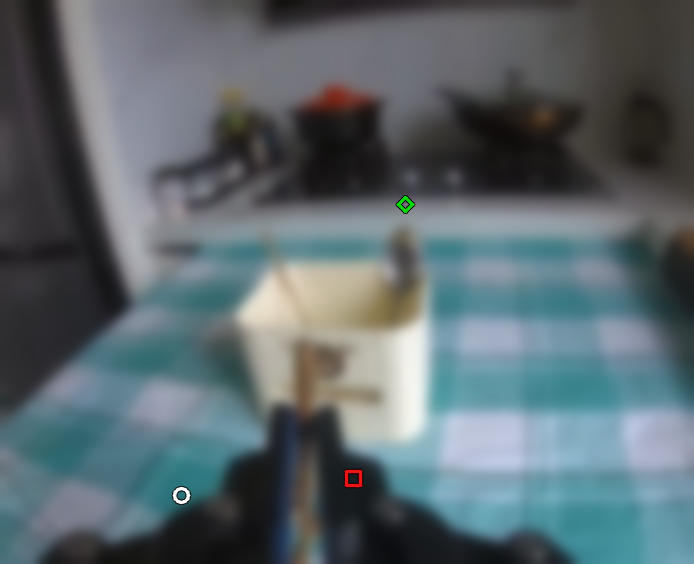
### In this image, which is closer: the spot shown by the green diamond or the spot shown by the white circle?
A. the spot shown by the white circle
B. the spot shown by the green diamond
A

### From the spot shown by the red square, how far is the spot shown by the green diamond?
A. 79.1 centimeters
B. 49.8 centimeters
A

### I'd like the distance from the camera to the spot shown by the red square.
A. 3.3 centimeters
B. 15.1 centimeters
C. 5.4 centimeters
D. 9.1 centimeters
D

